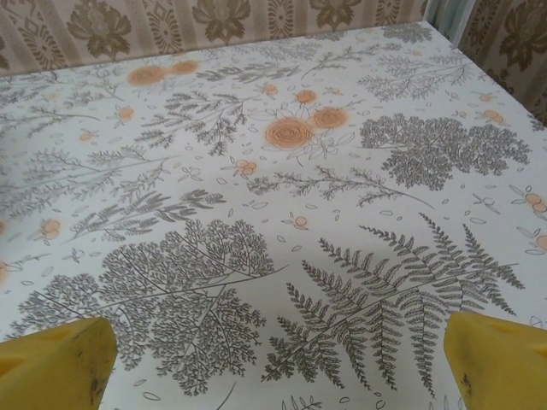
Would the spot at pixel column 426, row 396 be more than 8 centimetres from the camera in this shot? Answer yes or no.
Yes.
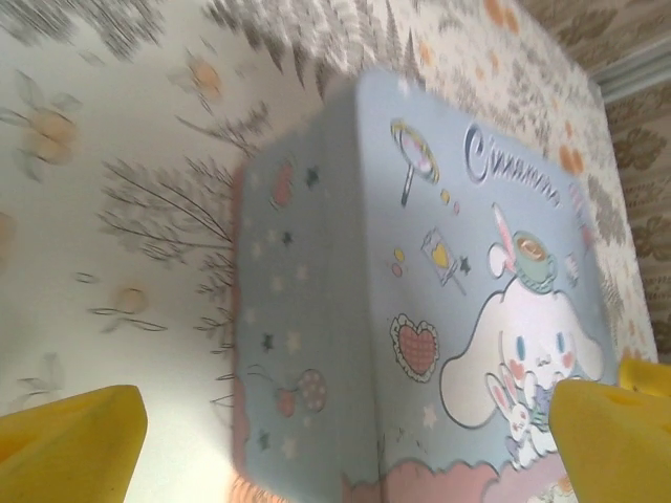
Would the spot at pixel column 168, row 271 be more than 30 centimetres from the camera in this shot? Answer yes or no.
No.
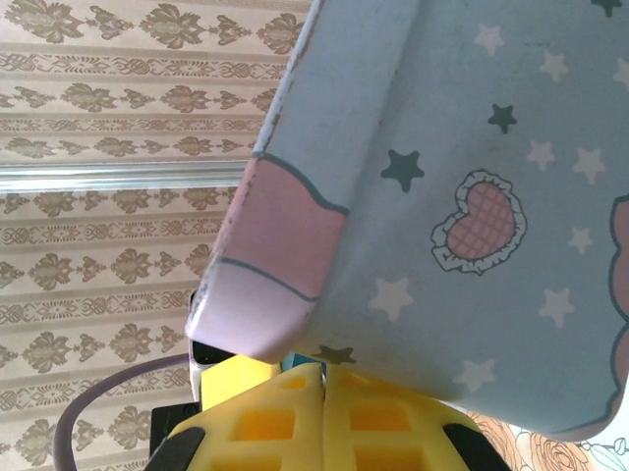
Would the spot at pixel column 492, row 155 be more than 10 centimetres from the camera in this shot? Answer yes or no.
No.
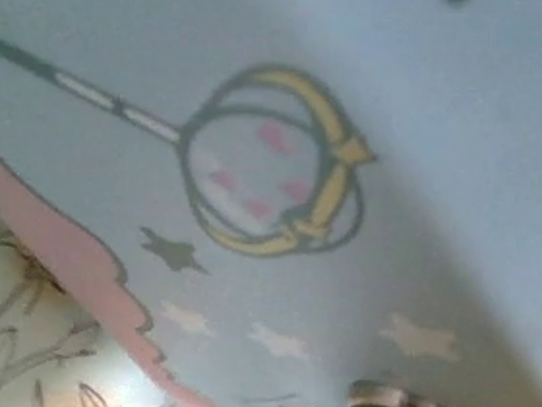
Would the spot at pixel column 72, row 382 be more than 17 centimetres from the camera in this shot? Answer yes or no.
No.
